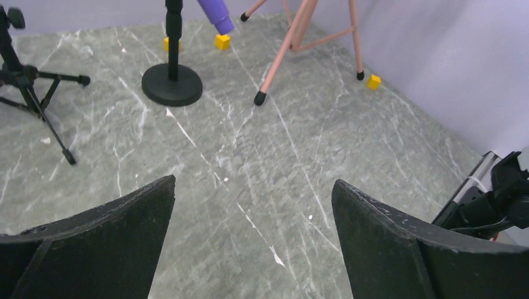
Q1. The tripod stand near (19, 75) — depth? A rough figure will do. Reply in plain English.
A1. In this image, the depth of the tripod stand near (19, 75) is roughly 33 cm.

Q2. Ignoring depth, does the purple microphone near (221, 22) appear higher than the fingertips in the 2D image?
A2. Yes.

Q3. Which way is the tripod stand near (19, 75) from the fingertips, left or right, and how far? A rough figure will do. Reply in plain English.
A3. Lining my fingers up with the tripod stand near (19, 75) takes a sideways move of 30 cm left.

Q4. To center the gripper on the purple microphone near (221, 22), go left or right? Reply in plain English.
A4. Relative to the end effector, the purple microphone near (221, 22) falls on the left.

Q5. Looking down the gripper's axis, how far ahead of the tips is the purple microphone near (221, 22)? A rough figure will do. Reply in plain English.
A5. Projected onto the approach axis, the distance from the fingertips to the purple microphone near (221, 22) comes to 31 cm.

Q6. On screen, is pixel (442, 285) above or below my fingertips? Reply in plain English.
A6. In the frame, pixel (442, 285) is below the fingertips.

